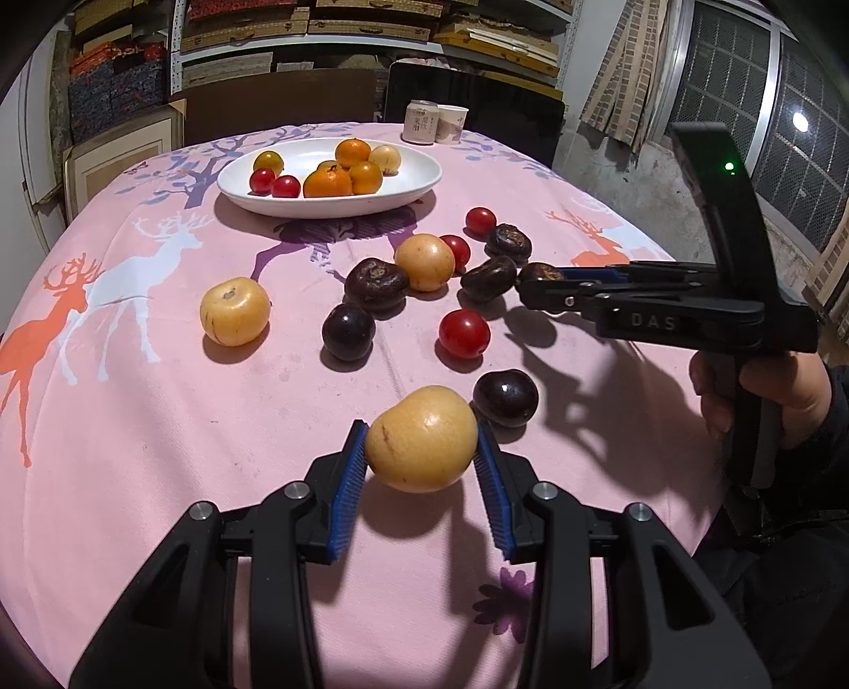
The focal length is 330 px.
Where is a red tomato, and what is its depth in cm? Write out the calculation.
Position in the image: (464, 333)
Edge pixels: (446, 315), (482, 352)
Size in pixels = sqrt((482 - 446)^2 + (352 - 315)^2) = 52 px
Physical size ≈ 3.0 cm
Distance = focal length * physical size / size in pixels = 330 * 3.0 / 52 = 19.0 cm
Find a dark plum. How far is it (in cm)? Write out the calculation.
Position in the image: (349, 328)
Edge pixels: (333, 355), (363, 310)
Size in pixels = sqrt((363 - 333)^2 + (355 - 310)^2) = 54 px
Physical size ≈ 2.9 cm
Distance = focal length * physical size / size in pixels = 330 * 2.9 / 54 = 17.7 cm
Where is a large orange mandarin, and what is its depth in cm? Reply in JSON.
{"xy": [331, 180], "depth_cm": 26.0}
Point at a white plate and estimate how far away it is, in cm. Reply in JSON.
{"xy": [417, 175], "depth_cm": 36.1}
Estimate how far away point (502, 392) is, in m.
0.154
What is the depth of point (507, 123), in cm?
132.0
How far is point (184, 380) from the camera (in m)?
0.146
